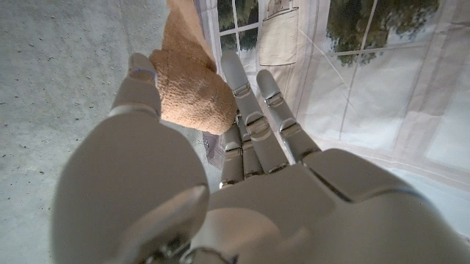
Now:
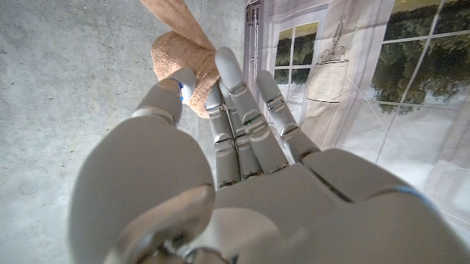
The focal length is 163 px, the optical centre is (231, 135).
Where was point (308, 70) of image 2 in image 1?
[256, 29]
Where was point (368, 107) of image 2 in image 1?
[326, 62]
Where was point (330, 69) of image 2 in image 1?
[280, 23]
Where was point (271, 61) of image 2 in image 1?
[214, 26]
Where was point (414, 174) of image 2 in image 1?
[383, 133]
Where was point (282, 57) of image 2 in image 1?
[225, 19]
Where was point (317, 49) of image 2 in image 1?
[262, 1]
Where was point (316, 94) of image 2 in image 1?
[268, 58]
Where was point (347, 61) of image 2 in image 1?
[297, 8]
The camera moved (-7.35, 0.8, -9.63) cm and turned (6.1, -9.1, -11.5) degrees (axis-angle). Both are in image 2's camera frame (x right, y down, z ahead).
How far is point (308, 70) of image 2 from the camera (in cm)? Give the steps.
In image 1: (256, 29)
Lens distortion: small, but non-square pixels can throw off triangulation
Estimated depth ≈ 57.5 cm
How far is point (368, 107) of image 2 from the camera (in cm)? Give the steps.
In image 1: (326, 62)
Lens distortion: small, but non-square pixels can throw off triangulation
Estimated depth ≈ 41.4 cm
